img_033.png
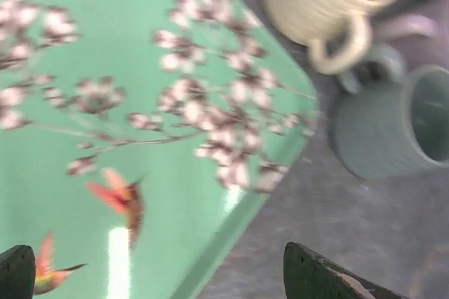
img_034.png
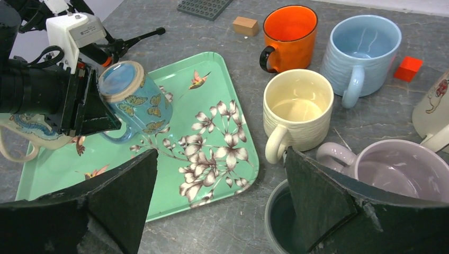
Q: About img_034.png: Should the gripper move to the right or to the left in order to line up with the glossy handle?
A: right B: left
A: A
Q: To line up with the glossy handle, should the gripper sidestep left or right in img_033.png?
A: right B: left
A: A
